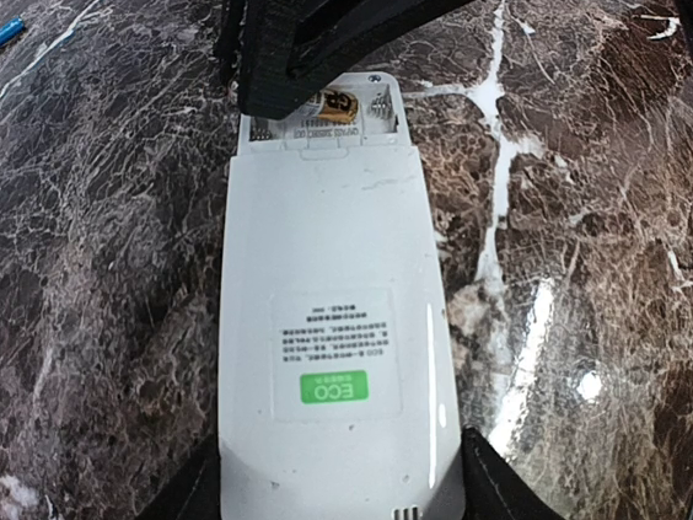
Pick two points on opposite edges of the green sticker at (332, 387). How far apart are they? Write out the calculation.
Physical size ≈ 1.4 cm
Edge pixels: (302, 389), (368, 385)
Size in the image = √((368 - 302)² + (389 - 385)²) = 66 px
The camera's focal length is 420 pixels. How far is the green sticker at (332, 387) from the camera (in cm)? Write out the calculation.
Depth = focal length · physical size / size in the image = 420 · 1.4 / 66 = 8.9 cm
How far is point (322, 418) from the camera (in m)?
0.084
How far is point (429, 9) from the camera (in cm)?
9.3
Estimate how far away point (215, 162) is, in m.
0.138
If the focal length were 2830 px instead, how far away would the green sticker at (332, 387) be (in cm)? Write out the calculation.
Depth = focal length · physical size / size in the image = 2830 · 1.4 / 66 = 60.0 cm
